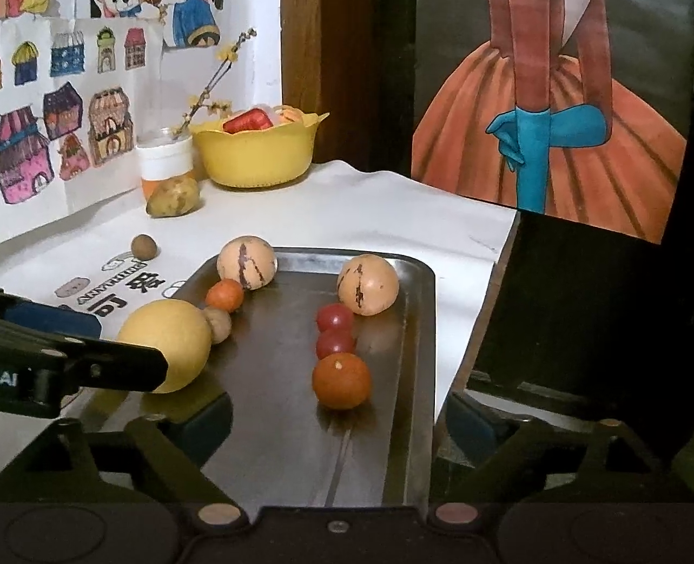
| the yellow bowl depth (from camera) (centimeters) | 52.9 |
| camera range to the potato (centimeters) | 47.4 |
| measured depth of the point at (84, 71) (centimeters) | 38.2 |
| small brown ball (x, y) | (144, 247) |
